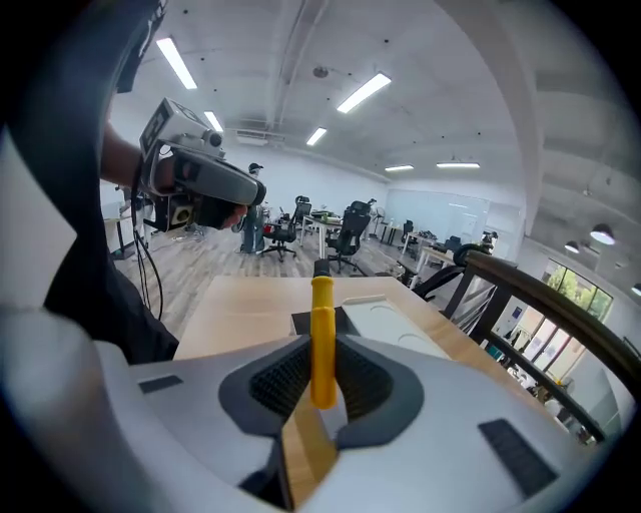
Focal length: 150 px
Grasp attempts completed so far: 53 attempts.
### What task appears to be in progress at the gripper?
Grasping a yellow object

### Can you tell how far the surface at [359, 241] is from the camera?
approx. 2.53 meters

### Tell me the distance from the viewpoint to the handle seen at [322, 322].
approx. 0.11 meters

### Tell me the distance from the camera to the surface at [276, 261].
approx. 2.59 meters

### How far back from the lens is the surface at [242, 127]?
approx. 3.42 meters

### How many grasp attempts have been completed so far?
53 attempts

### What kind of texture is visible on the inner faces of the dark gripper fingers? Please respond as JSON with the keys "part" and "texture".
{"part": "gripper fingers", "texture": "mesh-like"}

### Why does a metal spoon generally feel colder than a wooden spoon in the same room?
Metal conducts heat away from the hand more quickly than wood does.

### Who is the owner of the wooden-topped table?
The photo cannot show this.

